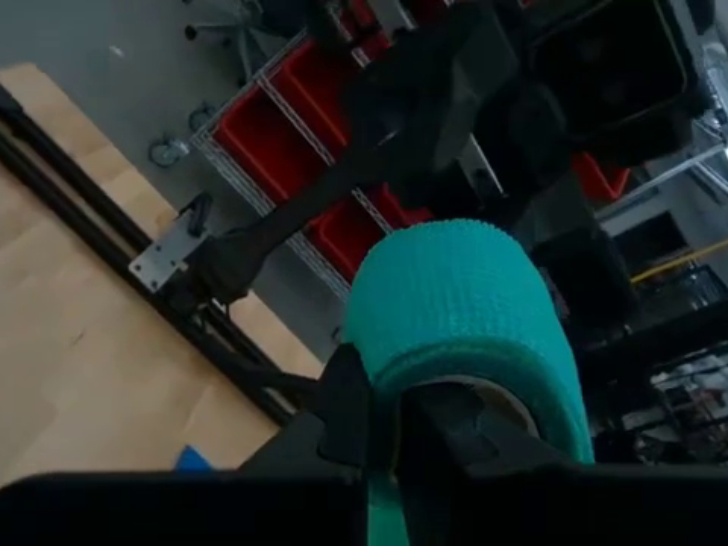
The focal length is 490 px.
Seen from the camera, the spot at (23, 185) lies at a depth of five hundred eighty-seven millimetres.
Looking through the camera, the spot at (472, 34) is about one hundred sixty millimetres away.
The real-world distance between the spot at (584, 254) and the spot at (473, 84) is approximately seventy-three millimetres.
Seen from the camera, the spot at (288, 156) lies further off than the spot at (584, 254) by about one thousand seven hundred eighty-seven millimetres.
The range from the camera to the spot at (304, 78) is one thousand eight hundred twenty-nine millimetres.
